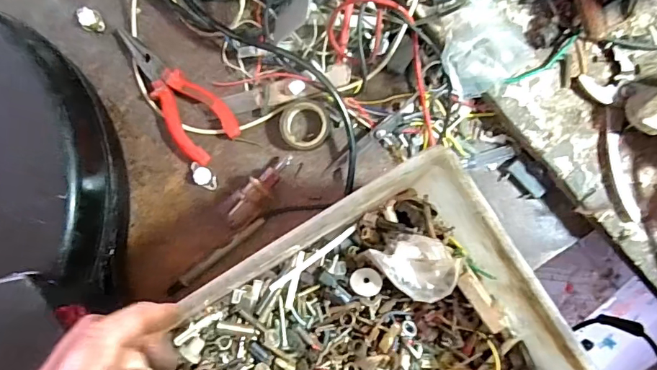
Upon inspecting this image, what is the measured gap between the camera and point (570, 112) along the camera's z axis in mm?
375

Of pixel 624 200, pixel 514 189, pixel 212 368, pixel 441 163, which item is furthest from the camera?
pixel 514 189

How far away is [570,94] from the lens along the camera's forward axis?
0.38 metres

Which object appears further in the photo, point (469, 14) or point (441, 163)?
point (469, 14)

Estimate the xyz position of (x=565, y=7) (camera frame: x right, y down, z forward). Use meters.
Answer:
(0.185, -0.138, 0.376)

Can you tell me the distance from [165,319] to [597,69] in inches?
14.22

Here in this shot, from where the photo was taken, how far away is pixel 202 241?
0.43m

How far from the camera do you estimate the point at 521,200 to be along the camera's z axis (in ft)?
1.33

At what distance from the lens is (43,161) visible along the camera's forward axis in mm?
335

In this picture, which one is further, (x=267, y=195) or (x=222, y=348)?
(x=267, y=195)

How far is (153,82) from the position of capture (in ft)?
1.39

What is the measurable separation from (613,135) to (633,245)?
0.08 meters

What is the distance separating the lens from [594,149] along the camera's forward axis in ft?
1.22

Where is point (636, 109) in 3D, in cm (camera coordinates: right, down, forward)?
(21.6, -5.3, 34.0)

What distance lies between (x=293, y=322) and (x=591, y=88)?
0.29 metres

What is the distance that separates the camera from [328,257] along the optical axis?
0.36 meters

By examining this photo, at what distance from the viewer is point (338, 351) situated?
0.36 meters

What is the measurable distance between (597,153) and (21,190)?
43.7cm

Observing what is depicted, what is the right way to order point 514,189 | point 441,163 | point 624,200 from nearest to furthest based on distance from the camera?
point 441,163
point 624,200
point 514,189

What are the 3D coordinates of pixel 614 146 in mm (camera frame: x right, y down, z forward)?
(215, -29, 363)

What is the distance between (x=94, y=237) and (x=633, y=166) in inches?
16.60

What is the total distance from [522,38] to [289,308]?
279 mm
